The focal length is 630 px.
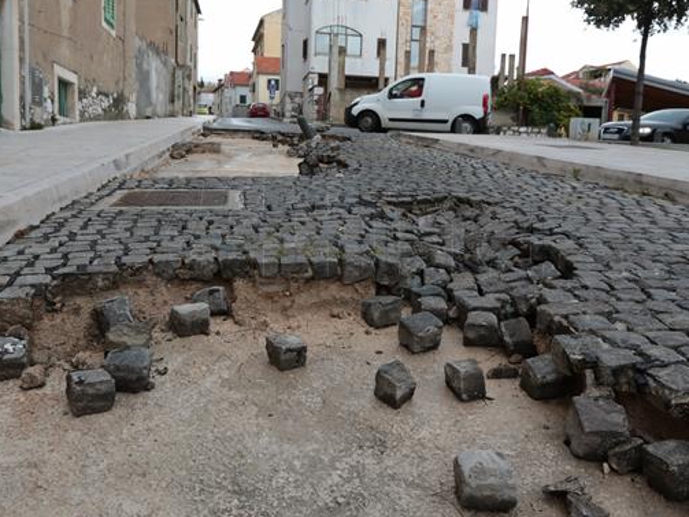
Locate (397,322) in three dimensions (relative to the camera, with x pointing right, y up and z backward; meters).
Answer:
(0.23, -0.28, -2.77)

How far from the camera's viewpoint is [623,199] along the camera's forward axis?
5.38 meters

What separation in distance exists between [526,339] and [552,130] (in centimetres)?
2347

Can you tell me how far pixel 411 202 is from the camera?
5005mm

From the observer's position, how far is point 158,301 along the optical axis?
275 centimetres

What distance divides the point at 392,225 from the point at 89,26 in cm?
1308

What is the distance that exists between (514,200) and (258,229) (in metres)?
2.44

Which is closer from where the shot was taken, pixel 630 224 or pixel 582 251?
pixel 582 251

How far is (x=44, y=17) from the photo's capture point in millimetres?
11285

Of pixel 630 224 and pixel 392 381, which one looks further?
pixel 630 224

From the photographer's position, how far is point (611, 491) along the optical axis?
1.77 meters

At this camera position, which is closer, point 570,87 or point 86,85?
point 86,85

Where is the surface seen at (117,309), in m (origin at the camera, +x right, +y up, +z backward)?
(-0.92, -0.20, -2.52)

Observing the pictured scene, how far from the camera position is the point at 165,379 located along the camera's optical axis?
2.24m

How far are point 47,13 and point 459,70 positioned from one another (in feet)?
101

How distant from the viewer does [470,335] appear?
8.53 ft

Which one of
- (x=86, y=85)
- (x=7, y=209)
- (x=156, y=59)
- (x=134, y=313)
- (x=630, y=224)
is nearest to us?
(x=134, y=313)

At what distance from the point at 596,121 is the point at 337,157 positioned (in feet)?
66.1

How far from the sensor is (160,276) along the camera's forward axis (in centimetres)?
284

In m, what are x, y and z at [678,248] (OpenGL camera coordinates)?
(1.89, 0.06, -3.62)

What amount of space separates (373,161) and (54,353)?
616cm

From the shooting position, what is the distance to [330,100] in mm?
28772

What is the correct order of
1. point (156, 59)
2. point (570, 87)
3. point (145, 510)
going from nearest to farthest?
1. point (145, 510)
2. point (156, 59)
3. point (570, 87)
